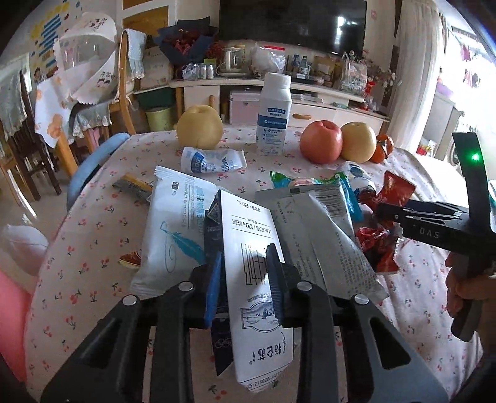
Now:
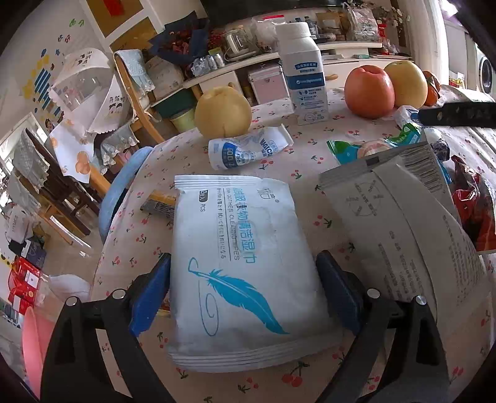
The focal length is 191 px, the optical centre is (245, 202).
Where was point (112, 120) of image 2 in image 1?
[95, 93]
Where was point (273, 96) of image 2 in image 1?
[245, 120]
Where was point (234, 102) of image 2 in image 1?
[212, 121]
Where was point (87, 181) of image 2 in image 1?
[53, 146]
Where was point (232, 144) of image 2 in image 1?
[200, 155]
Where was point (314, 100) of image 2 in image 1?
[273, 138]
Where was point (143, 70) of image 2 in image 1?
[140, 56]
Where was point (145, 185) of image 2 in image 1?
[119, 166]
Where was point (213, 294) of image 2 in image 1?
[174, 245]
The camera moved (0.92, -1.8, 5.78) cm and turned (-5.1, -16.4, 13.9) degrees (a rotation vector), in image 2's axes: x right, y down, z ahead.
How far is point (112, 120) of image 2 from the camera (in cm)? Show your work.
In image 1: (95, 93)
Lens distortion: too large to triangulate
Depth ≈ 90.1 cm
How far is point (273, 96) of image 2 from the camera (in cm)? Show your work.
In image 1: (245, 120)
Lens distortion: too large to triangulate
Depth ≈ 107.4 cm
